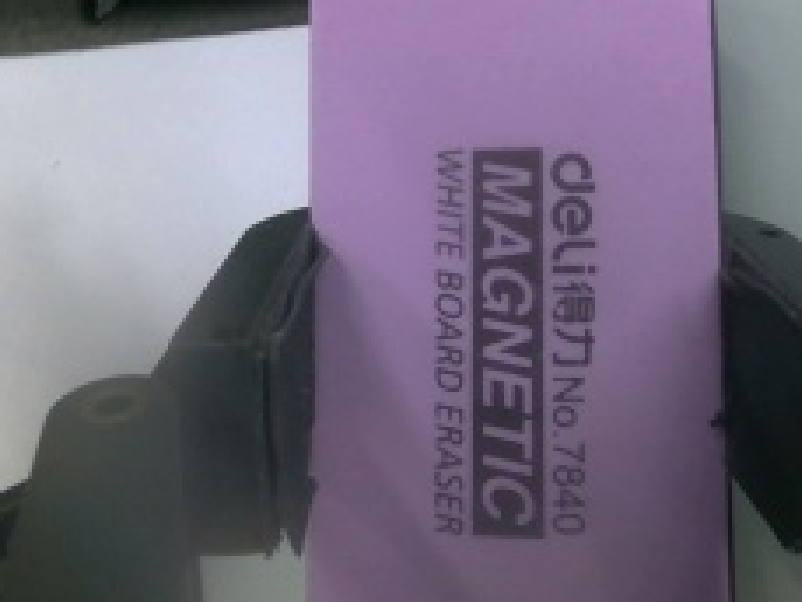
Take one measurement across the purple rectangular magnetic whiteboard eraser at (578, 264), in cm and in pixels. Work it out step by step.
Actual span ≈ 4.1 cm
Edges: (327, 264), (716, 264)
Apparent span = 716 - 327 = 389 px
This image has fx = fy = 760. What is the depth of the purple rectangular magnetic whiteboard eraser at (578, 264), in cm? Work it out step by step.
Distance = focal length · actual span / apparent span = 760 · 4.1 / 389 = 8.0 cm
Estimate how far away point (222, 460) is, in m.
0.069
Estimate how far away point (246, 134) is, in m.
0.420
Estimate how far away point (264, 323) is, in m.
0.070
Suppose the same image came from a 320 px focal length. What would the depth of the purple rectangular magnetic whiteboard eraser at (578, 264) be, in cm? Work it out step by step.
Distance = focal length · actual span / apparent span = 320 · 4.1 / 389 = 3.4 cm
